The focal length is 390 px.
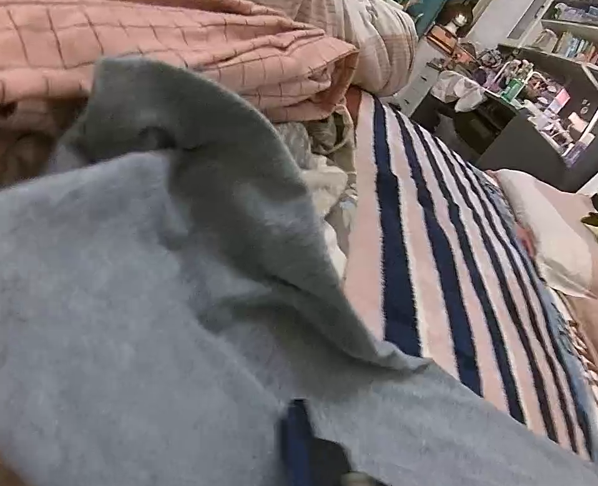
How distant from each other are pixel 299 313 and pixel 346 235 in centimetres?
10.4

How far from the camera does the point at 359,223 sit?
31.7cm

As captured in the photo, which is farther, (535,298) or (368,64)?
(368,64)

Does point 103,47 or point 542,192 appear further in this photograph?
point 542,192

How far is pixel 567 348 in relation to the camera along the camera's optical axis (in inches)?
18.76

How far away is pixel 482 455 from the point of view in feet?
0.598

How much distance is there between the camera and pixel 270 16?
7.84 inches

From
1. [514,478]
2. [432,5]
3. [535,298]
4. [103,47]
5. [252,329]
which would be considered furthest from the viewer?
[432,5]

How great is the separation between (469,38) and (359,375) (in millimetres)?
2937

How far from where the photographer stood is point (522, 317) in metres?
0.422

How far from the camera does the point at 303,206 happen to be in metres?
0.131

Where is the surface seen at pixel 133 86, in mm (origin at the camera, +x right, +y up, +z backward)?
(-48, 50, -102)

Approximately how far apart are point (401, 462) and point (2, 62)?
0.209m

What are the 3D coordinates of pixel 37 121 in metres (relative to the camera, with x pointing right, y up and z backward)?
(-0.073, 0.039, -0.089)

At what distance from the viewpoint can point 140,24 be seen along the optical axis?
12.6 cm

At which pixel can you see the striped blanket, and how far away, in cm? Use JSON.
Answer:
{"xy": [429, 265], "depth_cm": 34.5}

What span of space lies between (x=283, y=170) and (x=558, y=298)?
0.744 metres

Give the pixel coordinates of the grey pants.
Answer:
(98,328)

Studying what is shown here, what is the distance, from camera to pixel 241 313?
13.5 cm
